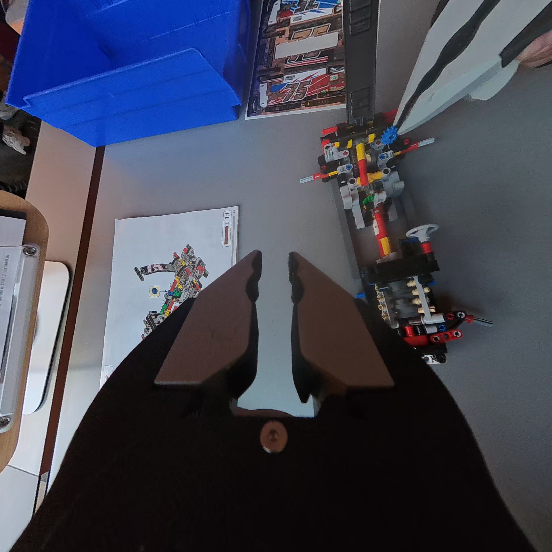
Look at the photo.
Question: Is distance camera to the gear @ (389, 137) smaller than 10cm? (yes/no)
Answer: No.

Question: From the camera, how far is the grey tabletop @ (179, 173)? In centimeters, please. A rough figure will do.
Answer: 33cm.

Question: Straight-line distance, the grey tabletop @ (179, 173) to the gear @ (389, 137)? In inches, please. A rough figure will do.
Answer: 11in.

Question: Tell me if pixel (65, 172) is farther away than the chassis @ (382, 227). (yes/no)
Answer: Yes.

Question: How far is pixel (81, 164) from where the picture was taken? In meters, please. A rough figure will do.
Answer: 0.39m.

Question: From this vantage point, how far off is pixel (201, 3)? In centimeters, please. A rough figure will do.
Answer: 34cm.

